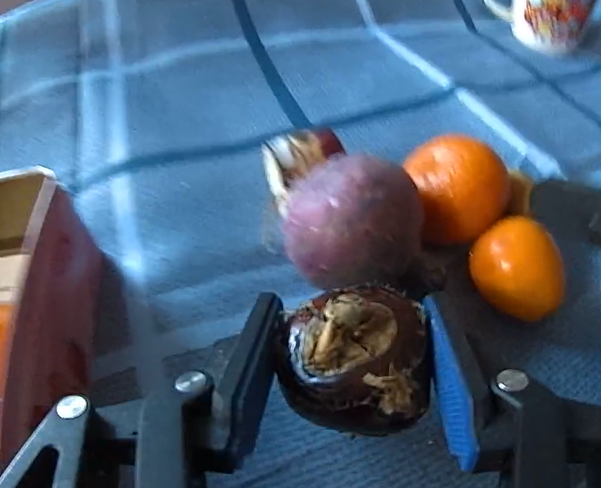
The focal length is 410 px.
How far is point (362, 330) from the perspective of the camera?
0.10 metres

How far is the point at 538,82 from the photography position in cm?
26.0

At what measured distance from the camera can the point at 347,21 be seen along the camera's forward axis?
0.30m

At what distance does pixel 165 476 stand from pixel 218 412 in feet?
0.07

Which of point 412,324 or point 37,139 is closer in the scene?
point 412,324

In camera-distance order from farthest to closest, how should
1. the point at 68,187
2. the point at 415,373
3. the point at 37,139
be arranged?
the point at 37,139, the point at 68,187, the point at 415,373

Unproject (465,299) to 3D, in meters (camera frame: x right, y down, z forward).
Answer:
(0.063, 0.023, 0.149)

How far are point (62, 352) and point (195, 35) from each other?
9.39 inches

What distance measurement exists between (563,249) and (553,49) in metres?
0.26

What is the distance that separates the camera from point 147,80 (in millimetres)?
244

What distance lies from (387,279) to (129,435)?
9.3 centimetres

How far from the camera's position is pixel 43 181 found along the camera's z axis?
0.446ft

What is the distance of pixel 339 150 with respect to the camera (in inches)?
6.41

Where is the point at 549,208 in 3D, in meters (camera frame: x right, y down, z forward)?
(0.072, -0.009, 0.103)

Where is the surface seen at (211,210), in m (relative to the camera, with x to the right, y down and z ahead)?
(-0.040, -0.014, 0.181)

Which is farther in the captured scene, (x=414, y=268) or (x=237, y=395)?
(x=414, y=268)

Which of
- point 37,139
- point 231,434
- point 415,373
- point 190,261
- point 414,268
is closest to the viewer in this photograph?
point 231,434

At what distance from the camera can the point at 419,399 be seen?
3.64 inches

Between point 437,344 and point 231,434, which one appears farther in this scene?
point 437,344

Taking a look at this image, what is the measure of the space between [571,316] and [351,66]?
21.1 cm

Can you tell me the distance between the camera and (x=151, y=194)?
186 mm

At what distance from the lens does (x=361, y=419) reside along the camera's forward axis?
9.3 cm
